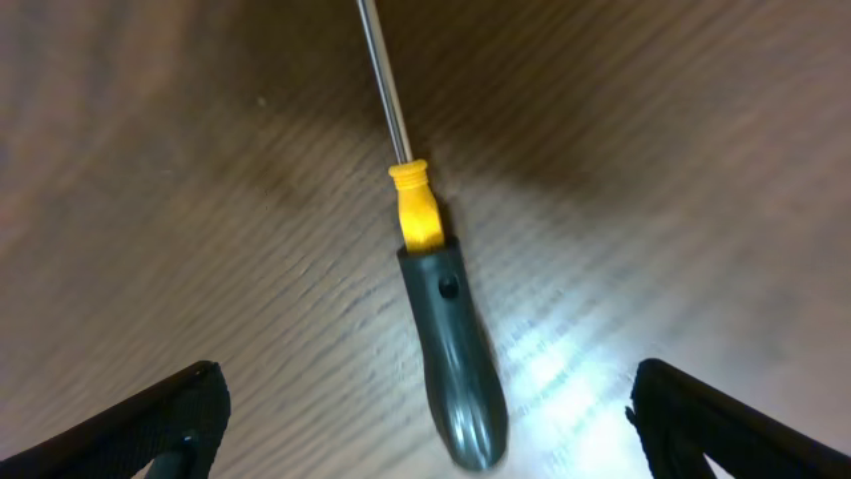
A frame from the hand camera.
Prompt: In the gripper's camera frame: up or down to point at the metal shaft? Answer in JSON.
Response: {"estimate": "up"}

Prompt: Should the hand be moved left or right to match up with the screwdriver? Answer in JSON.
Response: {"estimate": "right"}

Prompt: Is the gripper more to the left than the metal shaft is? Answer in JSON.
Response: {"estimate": false}

